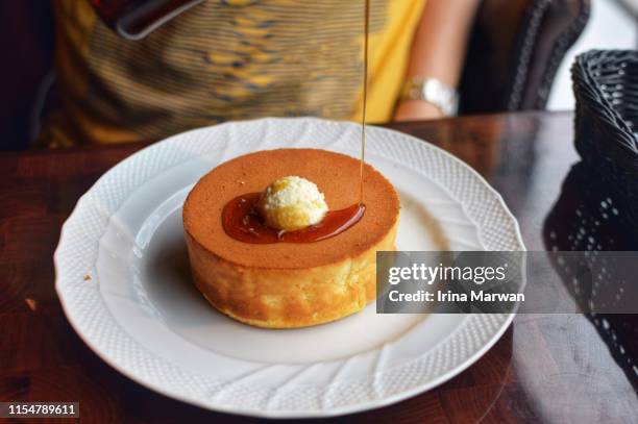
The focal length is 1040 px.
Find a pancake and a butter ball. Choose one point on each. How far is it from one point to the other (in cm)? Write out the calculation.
Pancake: at (290, 264), depth ≈ 60.0 cm
Butter ball: at (292, 204), depth ≈ 61.1 cm
Gap across the image ≈ 3.4 cm
Depth gap = 61.1 - 60.0 = 1.1 cm
Total distance = √(gap across the image² + depth gap²) = √(3.4² + 1.1²) = 3.6 cm
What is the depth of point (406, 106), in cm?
89.9
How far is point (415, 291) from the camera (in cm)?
64.7
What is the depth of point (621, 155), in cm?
63.2
